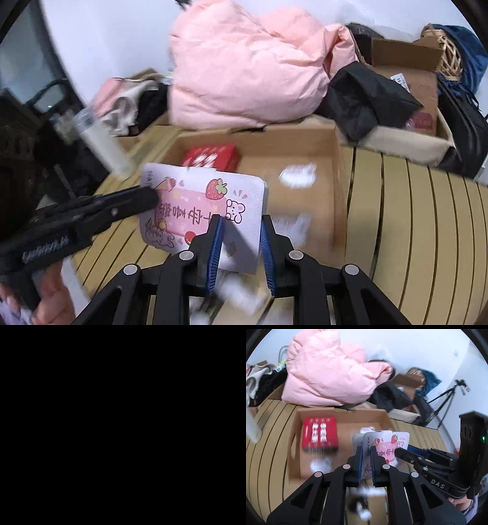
Is the surface at column 399, row 501 nearer the camera than the red box at column 320, row 433, or is it the reverse?
A: the surface at column 399, row 501 B: the red box at column 320, row 433
A: the surface at column 399, row 501
The surface at column 354, row 424 closer than the surface at column 440, row 397?
A: Yes B: No
A: Yes
Is the camera closer to the surface at column 326, row 369 than to the surface at column 376, row 362?
A: Yes B: No
A: Yes
